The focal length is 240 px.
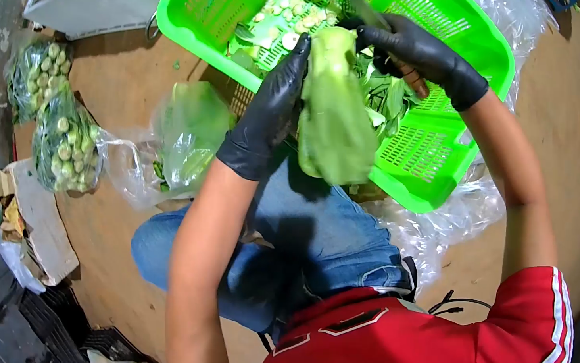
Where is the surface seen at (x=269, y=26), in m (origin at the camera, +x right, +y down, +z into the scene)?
(-0.071, -0.473, 0.640)

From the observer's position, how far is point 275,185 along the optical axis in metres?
0.42

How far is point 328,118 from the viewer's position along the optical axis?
235 mm

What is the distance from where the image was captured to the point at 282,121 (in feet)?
0.78

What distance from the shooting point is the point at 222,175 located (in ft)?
0.80

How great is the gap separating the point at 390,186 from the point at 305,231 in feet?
0.56

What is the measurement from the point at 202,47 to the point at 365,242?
17.95 inches

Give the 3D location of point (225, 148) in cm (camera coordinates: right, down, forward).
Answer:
(-6.6, -3.3, 24.1)

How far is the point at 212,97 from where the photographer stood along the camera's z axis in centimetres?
63.9

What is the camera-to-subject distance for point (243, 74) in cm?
35.0

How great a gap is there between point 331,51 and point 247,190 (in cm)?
17.8

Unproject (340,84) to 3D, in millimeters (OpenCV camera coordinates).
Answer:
(51, -99, 234)

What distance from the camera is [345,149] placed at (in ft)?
0.76

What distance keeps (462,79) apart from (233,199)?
0.911 ft

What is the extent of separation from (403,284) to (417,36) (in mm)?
404

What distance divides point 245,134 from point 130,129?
72.0 cm

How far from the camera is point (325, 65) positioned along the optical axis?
0.24m

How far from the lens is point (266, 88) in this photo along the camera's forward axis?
22.4 centimetres
